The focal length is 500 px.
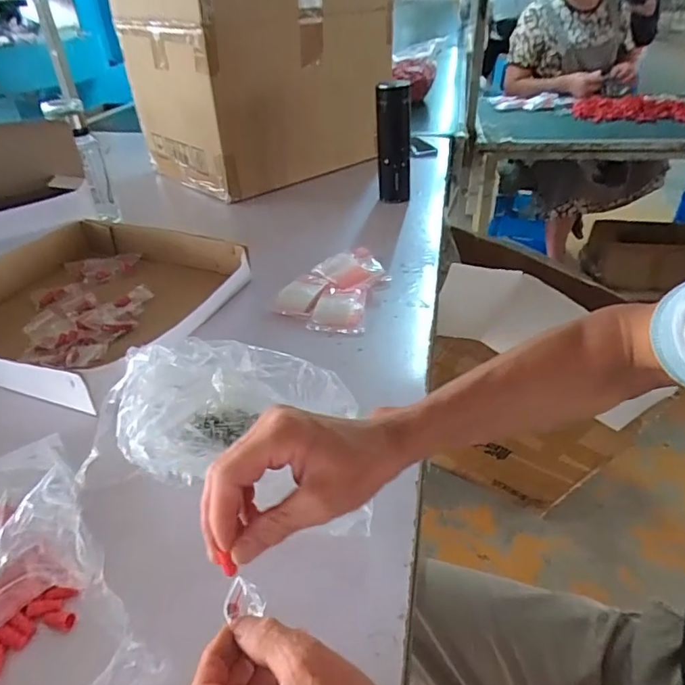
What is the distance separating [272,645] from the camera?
282 mm

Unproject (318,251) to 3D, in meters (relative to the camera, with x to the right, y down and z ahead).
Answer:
(-0.065, -0.240, 1.326)

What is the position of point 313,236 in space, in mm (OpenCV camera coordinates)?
(-74, -267, 1262)

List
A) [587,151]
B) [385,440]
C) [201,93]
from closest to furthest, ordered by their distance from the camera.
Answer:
1. [385,440]
2. [201,93]
3. [587,151]

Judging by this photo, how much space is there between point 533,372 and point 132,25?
1208mm

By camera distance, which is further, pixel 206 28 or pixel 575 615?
pixel 206 28

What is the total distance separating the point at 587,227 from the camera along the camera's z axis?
95.86 inches

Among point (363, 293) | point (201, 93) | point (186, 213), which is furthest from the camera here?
point (186, 213)

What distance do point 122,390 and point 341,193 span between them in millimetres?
834

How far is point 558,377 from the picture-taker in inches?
14.60

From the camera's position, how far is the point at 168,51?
101.6cm

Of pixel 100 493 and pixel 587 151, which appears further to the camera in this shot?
pixel 587 151

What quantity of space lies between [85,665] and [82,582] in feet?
0.196

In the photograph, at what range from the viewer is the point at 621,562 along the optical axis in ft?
3.993

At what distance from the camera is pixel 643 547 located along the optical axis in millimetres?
1231

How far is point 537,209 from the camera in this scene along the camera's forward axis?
2.447 metres

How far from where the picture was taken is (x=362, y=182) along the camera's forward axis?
1239 millimetres

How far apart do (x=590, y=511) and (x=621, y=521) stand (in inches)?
2.86

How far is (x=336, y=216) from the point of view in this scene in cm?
120.7

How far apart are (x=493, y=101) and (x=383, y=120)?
106.9 cm

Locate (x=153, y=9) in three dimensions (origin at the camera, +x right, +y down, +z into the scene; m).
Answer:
(-0.378, -0.667, 1.010)

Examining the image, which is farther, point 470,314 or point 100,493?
point 470,314

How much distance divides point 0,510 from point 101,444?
0.097m
